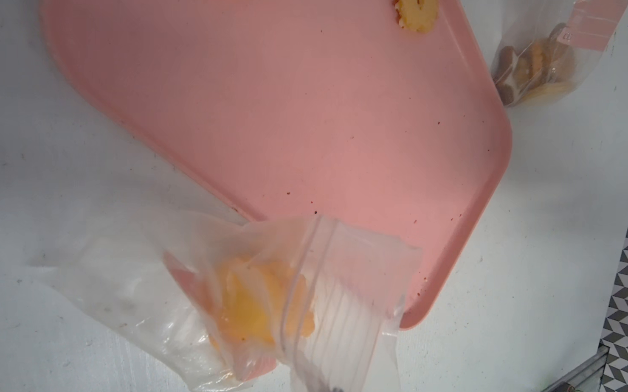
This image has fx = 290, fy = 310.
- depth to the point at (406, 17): 23 centimetres
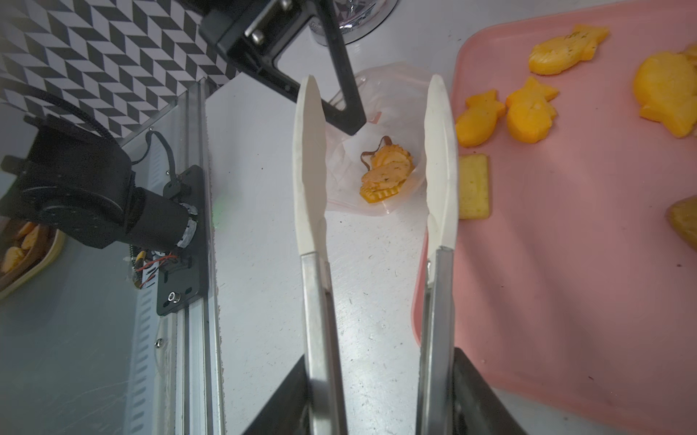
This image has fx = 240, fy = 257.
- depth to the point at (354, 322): 21 centimetres
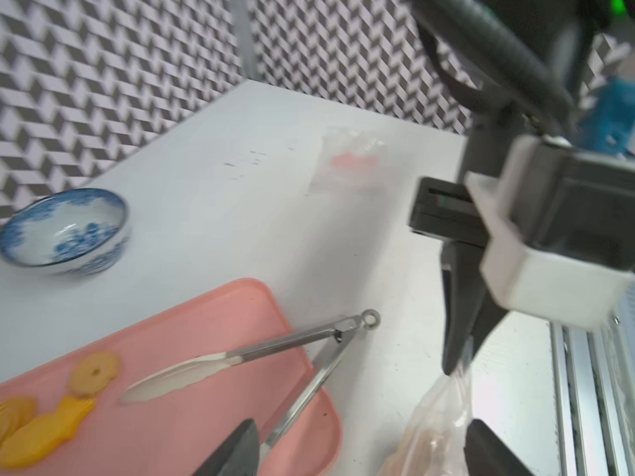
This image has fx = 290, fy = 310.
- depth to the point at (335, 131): 61 centimetres
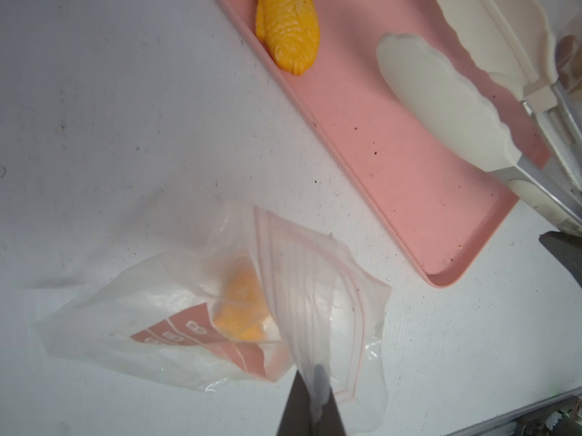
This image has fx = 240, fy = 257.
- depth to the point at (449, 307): 26 centimetres
